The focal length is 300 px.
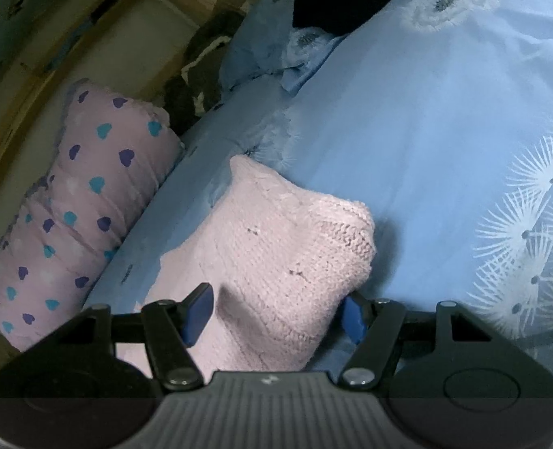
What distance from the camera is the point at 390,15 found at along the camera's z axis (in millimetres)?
306

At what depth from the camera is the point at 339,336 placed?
12.6cm

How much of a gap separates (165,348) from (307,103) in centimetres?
32.3

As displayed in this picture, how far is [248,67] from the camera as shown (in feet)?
2.305

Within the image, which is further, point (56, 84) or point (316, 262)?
point (56, 84)

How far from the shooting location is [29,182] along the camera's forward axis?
1010mm

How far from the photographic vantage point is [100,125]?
64.7 cm

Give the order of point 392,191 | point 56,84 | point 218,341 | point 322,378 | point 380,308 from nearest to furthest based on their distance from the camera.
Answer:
point 322,378, point 380,308, point 218,341, point 392,191, point 56,84

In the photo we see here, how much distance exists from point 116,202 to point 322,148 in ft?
2.072

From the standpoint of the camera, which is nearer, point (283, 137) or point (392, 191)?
point (392, 191)

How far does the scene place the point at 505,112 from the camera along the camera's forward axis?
0.123 meters

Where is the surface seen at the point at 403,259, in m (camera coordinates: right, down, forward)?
(0.060, 0.017, 0.133)

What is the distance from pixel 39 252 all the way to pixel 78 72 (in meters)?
0.854

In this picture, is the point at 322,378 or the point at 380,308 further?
the point at 380,308

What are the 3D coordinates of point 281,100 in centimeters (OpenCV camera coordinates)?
(0.8, -17.9, 41.3)

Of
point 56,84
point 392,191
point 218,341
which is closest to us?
point 218,341

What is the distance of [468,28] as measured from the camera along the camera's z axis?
7.08 inches

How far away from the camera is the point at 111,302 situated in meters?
0.526

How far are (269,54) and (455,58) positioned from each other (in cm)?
48.2

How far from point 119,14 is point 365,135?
1.354 metres

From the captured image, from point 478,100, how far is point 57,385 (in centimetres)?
22.5

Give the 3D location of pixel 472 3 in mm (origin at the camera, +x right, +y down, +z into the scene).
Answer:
(197, -218, 190)

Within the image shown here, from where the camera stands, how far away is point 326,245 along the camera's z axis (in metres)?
0.120
